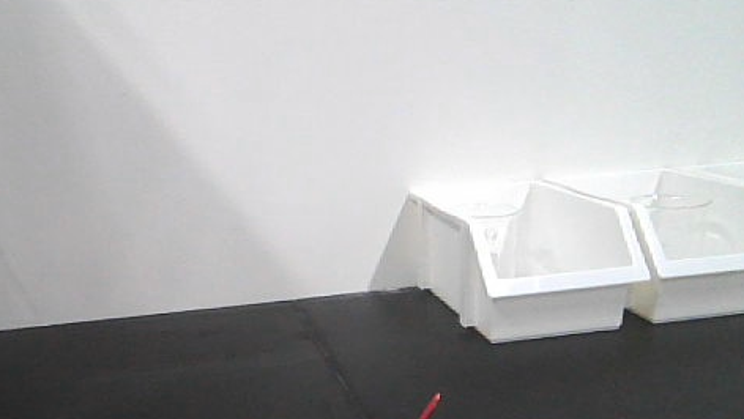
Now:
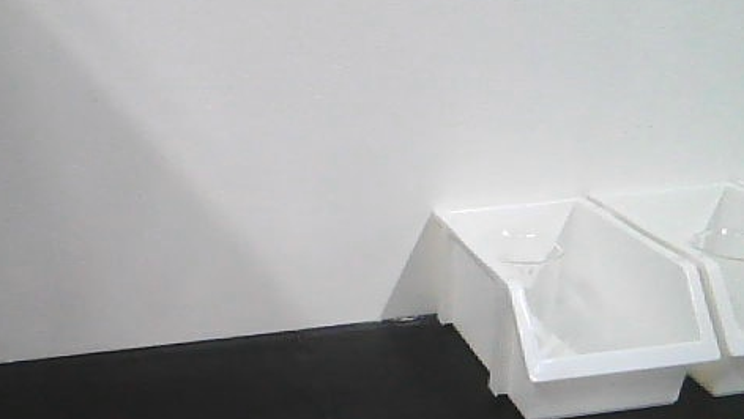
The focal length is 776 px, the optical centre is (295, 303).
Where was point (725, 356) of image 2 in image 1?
[655, 278]
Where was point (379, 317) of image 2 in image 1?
[366, 288]
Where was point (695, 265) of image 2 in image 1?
[627, 208]
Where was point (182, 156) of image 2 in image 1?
[195, 141]
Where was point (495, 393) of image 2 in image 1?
[464, 325]
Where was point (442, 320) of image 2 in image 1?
[421, 287]
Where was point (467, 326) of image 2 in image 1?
[441, 285]
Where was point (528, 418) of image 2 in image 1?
[492, 339]
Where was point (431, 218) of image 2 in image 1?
[408, 198]
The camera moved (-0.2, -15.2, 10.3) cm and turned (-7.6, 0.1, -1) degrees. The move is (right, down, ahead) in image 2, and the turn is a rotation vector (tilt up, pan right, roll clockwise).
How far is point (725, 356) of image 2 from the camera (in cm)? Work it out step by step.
In image 1: (655, 278)
Lens distortion: small
Corrected for the turn = (655, 278) rotated by (7.6, -0.1, 1) degrees = (659, 180)
Disparity in y = 180 − 356 = -176 px
Pixels from centre = 180 − 303 = -123 px
Depth = (focal length × move down − pixels from centre × move ahead) ÷ disparity = (776 × (-15.2) − (-123) × 10.3) ÷ (-176) = (-11795.2 − (-1266.9)) ÷ (-176) = -10528.3 ÷ (-176) = 59.8 cm
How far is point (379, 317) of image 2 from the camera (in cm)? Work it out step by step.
In image 1: (366, 288)
Lens distortion: small
Corrected for the turn = (366, 288) rotated by (7.6, -0.1, 1) degrees = (367, 185)
Disparity in y = 185 − 317 = -132 px
Pixels from centre = 185 − 303 = -118 px
Depth = (focal length × move down − pixels from centre × move ahead) ÷ disparity = (776 × (-15.2) − (-118) × 10.3) ÷ (-132) = (-11795.2 − (-1215.4)) ÷ (-132) = -10579.8 ÷ (-132) = 80.1 cm
